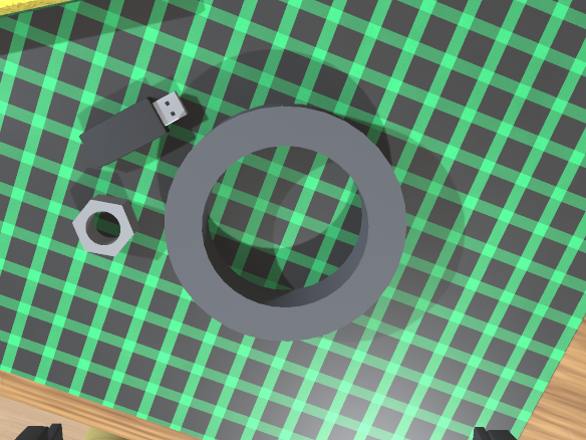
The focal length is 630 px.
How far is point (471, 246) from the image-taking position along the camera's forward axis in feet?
1.039

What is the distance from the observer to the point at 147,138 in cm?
29.1

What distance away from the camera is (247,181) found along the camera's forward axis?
12.08 inches

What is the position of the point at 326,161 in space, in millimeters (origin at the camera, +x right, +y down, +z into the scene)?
(16, -28, 305)

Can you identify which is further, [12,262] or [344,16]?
[12,262]

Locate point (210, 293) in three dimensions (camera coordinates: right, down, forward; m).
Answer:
(-0.039, 0.035, 0.295)

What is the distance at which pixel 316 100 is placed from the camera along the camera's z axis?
29.8 cm

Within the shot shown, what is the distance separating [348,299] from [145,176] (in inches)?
4.49

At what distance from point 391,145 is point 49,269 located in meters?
0.181

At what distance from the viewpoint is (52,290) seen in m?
0.318

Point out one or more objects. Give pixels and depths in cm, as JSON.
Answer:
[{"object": "USB stick", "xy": [131, 129], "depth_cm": 29.0}, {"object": "nut", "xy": [93, 236], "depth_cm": 30.3}]

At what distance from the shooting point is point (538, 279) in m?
0.321

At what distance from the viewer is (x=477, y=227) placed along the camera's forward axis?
31.4cm

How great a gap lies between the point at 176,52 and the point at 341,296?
5.40 inches

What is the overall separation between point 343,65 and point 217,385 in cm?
17.5

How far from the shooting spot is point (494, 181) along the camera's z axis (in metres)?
0.309

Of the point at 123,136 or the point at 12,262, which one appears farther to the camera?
the point at 12,262
